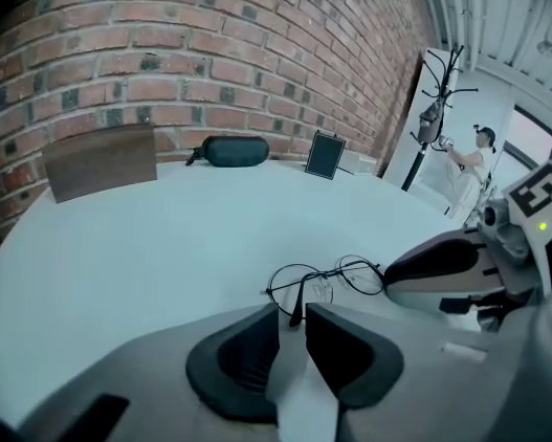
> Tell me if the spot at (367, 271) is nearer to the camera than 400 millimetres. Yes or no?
yes
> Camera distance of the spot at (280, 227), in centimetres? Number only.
21
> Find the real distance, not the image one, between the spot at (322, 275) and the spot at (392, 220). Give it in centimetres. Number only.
27
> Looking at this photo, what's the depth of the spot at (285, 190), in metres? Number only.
0.32
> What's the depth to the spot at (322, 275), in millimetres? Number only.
154
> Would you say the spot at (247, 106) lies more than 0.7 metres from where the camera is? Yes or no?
no
